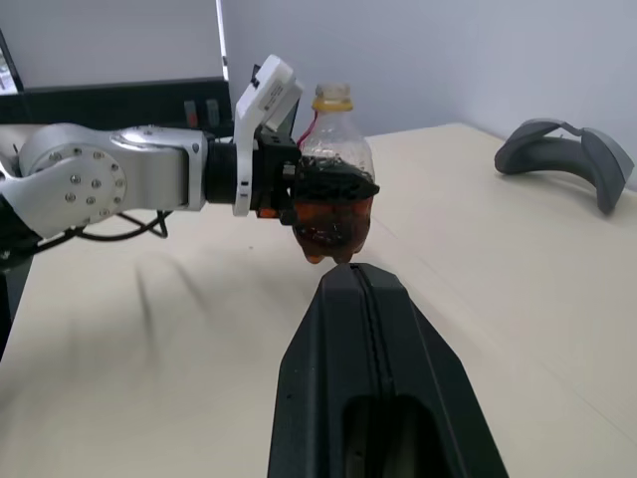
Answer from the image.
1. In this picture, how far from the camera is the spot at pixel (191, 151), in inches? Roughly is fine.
11in
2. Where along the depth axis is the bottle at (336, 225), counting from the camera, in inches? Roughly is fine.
12in
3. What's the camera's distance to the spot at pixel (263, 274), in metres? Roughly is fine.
0.39m
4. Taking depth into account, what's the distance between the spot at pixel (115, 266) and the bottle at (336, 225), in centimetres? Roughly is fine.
24cm
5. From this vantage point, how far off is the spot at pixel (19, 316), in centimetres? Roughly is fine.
35cm
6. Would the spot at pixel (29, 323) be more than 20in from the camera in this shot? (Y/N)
N
